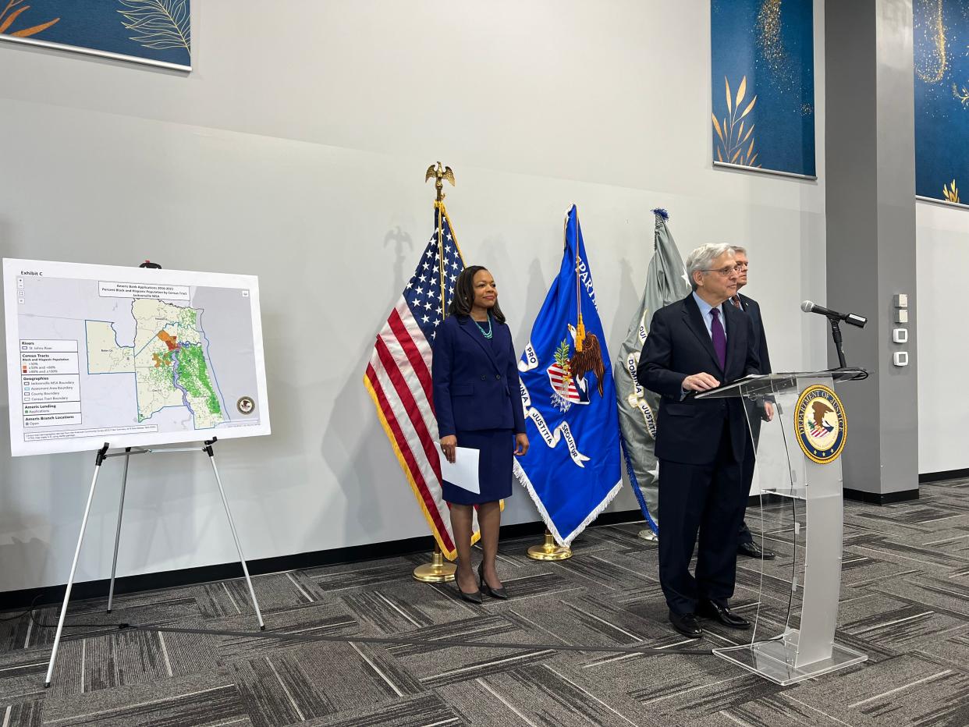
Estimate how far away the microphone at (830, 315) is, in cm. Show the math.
Opposite edges: (800, 305), (865, 324)
Real span across the view ~ 23.3 cm
Span in the image = sqrt((865 - 800)**2 + (324 - 305)**2) = 68 px
Focal length ~ 730 px
Depth = focal length * real span / span in the image = 730 * 23.3 / 68 = 250.1 cm
